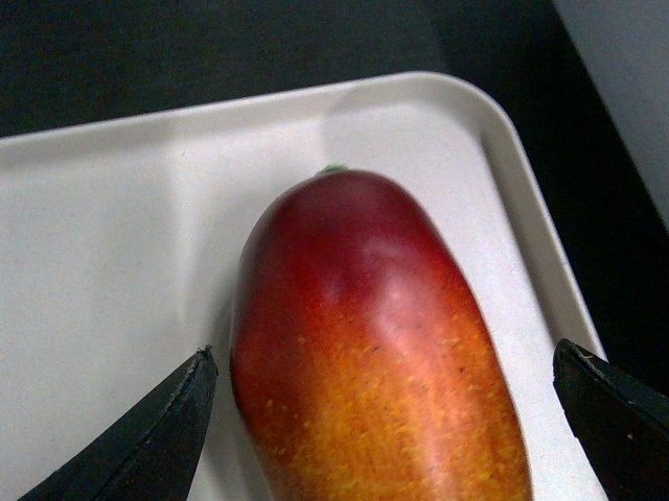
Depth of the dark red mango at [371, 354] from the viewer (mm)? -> roughly 80 mm
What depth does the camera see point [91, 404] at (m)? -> roughly 0.127 m
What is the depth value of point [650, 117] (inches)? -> roughly 5.0 in
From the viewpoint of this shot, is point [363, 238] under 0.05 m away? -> no
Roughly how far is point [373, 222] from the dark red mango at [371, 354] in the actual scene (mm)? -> roughly 26 mm
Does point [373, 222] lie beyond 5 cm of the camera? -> yes
